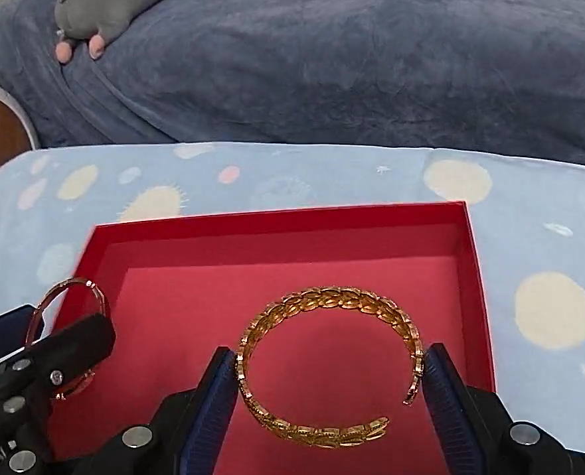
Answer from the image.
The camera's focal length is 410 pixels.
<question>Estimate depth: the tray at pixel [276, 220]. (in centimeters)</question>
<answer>23.7cm</answer>
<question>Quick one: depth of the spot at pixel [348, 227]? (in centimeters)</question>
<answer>23.5cm</answer>
